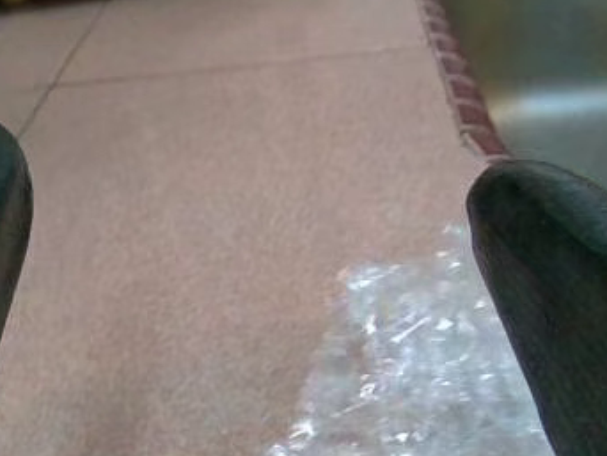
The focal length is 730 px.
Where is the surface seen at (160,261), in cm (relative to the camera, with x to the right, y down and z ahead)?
(-4.6, 1.1, 22.8)

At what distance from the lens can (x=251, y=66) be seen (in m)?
0.321

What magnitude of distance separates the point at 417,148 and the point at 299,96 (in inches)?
2.39

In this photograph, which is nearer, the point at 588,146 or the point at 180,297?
the point at 180,297

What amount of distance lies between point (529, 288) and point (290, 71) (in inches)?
9.24

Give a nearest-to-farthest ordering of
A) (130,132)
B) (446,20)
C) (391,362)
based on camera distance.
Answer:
(391,362) < (130,132) < (446,20)

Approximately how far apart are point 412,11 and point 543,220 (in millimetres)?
279

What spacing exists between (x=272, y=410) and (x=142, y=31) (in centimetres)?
25.2

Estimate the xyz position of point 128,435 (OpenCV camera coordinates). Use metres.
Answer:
(-0.044, 0.052, 0.180)

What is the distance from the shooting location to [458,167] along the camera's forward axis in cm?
24.9

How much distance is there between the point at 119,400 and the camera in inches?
7.42

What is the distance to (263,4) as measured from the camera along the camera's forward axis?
37.4cm

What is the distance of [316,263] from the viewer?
0.721 ft

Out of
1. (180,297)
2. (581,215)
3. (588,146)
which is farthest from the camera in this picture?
(588,146)

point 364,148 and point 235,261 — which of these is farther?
point 364,148

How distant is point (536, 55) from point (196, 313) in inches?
14.49

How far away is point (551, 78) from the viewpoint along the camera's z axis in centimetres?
50.3

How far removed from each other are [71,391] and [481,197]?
0.426ft

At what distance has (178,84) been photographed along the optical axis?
0.317 m

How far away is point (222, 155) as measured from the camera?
26.9 cm

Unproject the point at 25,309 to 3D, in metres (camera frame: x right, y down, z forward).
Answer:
(-0.086, 0.026, 0.216)

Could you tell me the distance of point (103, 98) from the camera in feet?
1.036

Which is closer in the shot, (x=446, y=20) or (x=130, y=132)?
(x=130, y=132)
